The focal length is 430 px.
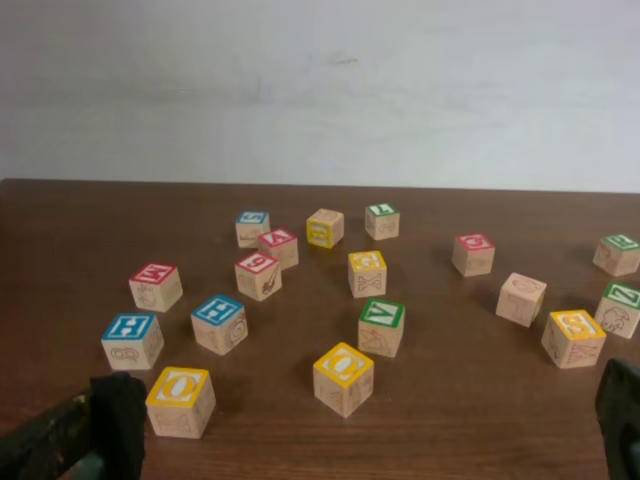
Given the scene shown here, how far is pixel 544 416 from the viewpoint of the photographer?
0.917 ft

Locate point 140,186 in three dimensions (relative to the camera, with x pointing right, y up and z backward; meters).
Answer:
(-0.264, 0.080, -0.664)

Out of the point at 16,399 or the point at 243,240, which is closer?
the point at 16,399

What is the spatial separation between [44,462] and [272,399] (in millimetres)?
253

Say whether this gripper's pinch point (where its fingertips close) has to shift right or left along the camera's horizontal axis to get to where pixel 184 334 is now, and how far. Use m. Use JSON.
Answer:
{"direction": "left", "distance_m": 0.120}

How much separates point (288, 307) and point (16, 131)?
53.5 cm

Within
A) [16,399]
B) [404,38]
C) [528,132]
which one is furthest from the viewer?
[528,132]

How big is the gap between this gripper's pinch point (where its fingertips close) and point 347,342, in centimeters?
26.5

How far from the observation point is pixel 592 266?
1.419ft

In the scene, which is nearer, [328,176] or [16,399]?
[16,399]

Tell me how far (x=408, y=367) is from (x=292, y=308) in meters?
0.121

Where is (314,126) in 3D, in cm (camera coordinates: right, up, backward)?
(-0.7, 15.7, -60.0)

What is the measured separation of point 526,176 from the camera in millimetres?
598

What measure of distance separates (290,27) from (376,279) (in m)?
0.345

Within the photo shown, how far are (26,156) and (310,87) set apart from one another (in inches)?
17.51

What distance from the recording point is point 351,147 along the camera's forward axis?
0.609 metres

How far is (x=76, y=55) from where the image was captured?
0.596m

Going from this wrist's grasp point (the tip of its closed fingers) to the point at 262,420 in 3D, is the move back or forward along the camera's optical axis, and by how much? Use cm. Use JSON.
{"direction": "forward", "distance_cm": 19.9}

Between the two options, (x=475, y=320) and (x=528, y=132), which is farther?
(x=528, y=132)

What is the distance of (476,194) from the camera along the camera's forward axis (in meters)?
0.600

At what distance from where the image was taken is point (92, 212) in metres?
0.591

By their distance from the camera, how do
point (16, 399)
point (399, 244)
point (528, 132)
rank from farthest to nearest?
point (528, 132) > point (399, 244) > point (16, 399)

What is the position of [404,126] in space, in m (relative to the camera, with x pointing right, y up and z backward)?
(0.116, 0.156, -0.584)

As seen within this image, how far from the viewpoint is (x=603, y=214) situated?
0.534 metres

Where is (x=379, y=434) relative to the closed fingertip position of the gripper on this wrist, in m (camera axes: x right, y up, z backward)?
(0.031, -0.092, -0.182)

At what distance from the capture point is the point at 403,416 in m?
0.287

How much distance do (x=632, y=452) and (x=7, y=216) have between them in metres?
0.694
